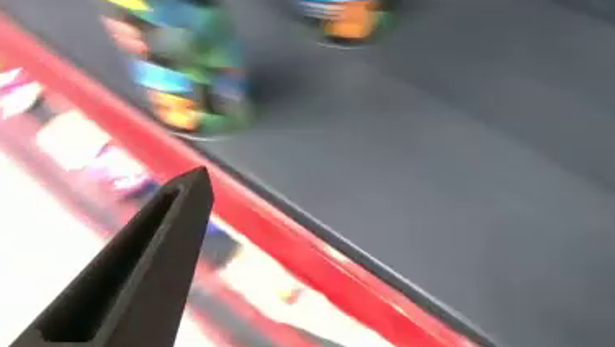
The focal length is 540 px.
In terms of distance to the camera, which is greater: point (x=53, y=74) or point (x=336, y=174)?
Answer:
Point (x=53, y=74)
Along the viewing direction, how far away is point (x=43, y=72)? Roughly is fine.
Answer:
~46 cm
Which of these two is further from the camera: point (x=59, y=81), point (x=334, y=205)?
Answer:
Point (x=59, y=81)
